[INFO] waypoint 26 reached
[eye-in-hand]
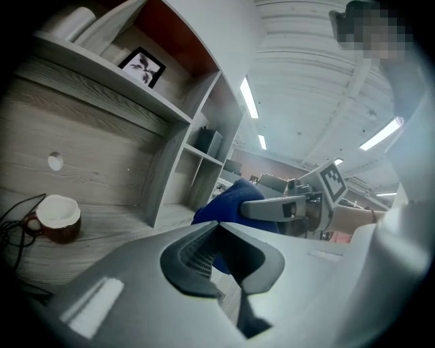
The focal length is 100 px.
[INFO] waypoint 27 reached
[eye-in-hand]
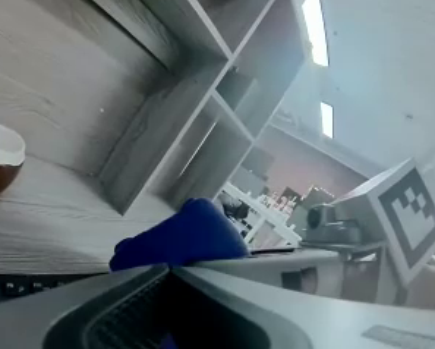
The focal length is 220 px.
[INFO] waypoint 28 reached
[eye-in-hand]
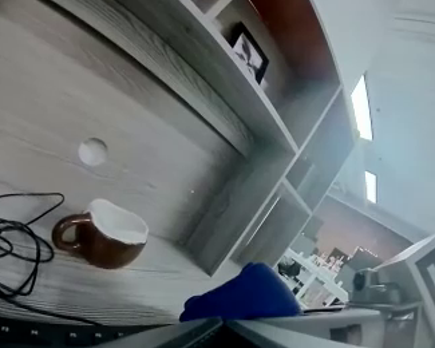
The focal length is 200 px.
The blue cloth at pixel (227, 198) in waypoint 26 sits 15.9 cm from the camera.
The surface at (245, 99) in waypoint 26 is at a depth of 180.5 cm.
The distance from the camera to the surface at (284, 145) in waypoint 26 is 368.1 cm.
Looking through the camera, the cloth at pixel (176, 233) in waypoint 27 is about 16.3 cm away.
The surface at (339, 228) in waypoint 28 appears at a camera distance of 472.8 cm.
